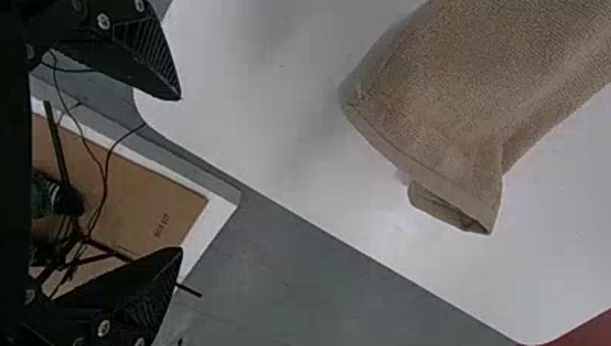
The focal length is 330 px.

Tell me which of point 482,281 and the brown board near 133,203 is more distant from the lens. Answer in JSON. {"value": "brown board near 133,203"}
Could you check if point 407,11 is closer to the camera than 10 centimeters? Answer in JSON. {"value": false}
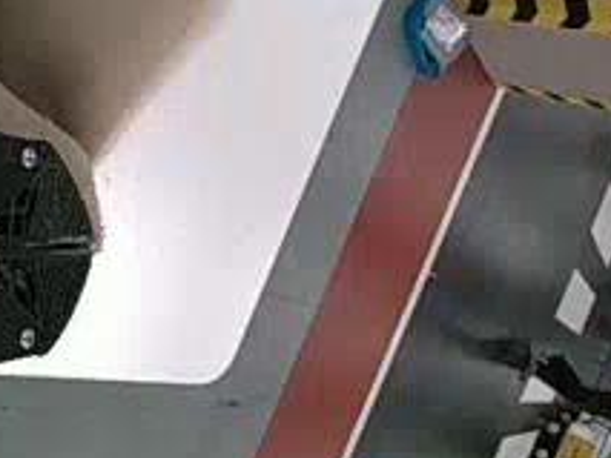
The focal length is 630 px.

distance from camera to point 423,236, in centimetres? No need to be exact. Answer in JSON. {"value_cm": 306}
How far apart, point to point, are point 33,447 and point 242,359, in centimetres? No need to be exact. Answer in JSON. {"value_cm": 78}
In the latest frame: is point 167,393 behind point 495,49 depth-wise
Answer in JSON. {"value": false}
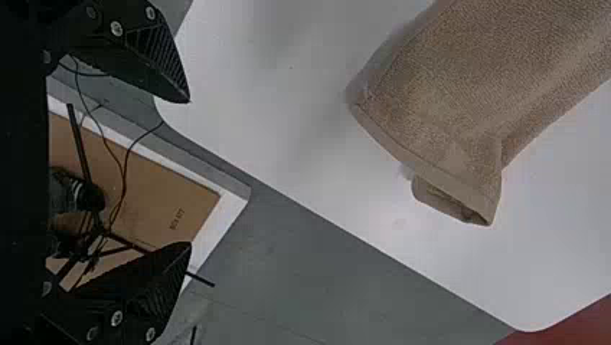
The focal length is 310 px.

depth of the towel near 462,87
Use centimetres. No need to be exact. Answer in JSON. {"value_cm": 24}
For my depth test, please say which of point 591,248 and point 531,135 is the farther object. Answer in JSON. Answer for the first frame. {"value": "point 591,248"}
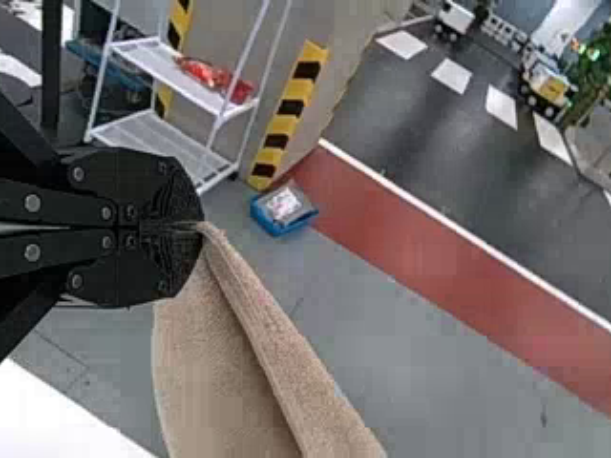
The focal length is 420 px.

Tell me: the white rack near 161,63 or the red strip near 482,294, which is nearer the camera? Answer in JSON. {"value": "white rack"}
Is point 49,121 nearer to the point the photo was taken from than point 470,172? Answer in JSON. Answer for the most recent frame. {"value": true}
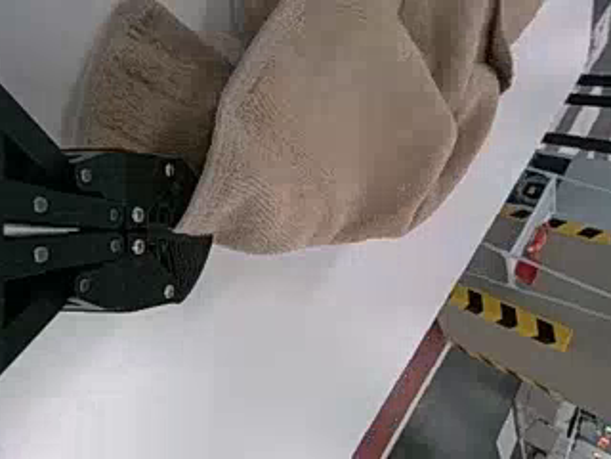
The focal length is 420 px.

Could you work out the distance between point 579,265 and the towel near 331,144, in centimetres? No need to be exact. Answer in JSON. {"value_cm": 229}
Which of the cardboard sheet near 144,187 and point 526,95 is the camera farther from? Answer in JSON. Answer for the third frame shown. {"value": "cardboard sheet near 144,187"}
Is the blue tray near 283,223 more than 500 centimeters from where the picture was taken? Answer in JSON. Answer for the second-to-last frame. {"value": false}
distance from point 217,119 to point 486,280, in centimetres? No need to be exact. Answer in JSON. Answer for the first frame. {"value_cm": 35}
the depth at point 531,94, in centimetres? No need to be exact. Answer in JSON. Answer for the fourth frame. {"value_cm": 753}
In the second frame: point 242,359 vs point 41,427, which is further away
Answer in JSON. {"value": "point 242,359"}
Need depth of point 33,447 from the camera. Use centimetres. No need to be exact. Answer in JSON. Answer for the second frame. {"value_cm": 154}
